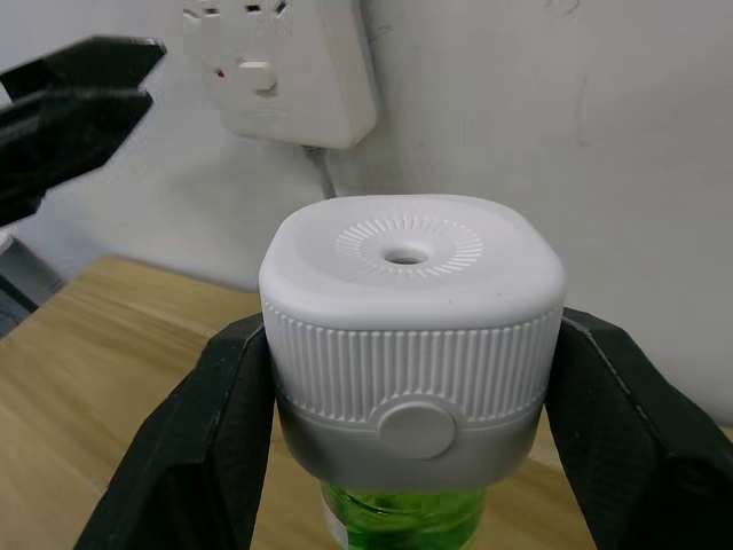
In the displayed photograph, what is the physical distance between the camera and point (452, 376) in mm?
69

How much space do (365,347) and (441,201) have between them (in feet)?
0.181

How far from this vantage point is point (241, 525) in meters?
0.068

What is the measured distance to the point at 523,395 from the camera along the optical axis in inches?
2.95

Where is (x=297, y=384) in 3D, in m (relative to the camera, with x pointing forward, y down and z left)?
(0.077, 0.018, 0.012)

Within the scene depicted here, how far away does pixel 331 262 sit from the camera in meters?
0.080

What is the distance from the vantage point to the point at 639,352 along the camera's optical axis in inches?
2.81

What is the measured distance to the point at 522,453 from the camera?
82 mm

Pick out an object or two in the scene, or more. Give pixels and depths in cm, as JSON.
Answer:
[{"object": "green liquid bottle", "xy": [402, 516], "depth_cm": 8.7}, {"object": "mosquito repellent heater", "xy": [411, 344], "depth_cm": 6.7}]

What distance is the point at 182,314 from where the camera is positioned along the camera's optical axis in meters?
0.425

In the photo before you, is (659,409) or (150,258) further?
(150,258)

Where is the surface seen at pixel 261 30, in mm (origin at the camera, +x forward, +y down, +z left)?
(167, -94, 40)

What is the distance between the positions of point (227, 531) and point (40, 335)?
0.524 meters

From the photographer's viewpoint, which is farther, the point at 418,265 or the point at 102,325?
the point at 102,325

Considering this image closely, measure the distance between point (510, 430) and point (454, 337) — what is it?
2.3 centimetres

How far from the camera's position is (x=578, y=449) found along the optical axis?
77 millimetres

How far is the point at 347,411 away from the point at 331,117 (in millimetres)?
141

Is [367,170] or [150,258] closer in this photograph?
[367,170]
